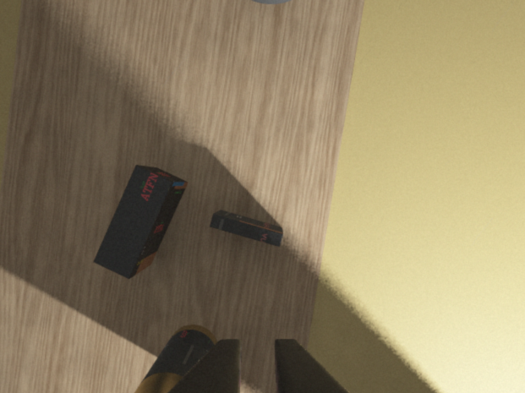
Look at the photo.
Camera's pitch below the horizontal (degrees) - 87°
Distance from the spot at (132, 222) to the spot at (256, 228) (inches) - 4.9 inches
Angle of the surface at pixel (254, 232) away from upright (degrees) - 90°
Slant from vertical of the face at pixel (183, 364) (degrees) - 0°
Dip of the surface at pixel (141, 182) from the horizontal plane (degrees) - 0°
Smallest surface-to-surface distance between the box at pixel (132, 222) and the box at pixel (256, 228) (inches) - 1.9 inches
